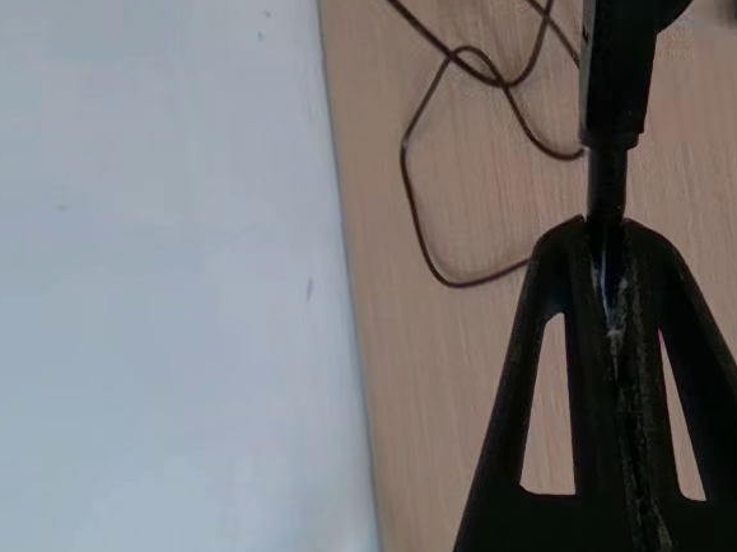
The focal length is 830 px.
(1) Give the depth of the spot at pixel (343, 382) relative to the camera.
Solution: 0.578 meters.
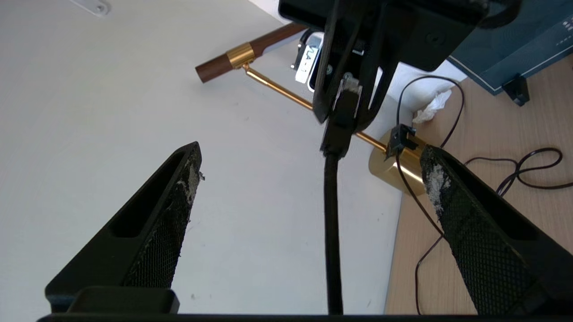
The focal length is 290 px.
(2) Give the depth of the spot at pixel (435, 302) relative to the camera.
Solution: 0.458 meters.
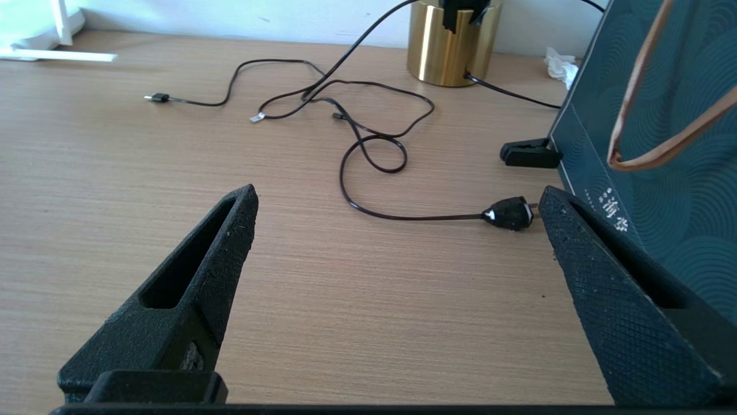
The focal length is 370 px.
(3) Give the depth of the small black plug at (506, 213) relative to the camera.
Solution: 0.354 meters.
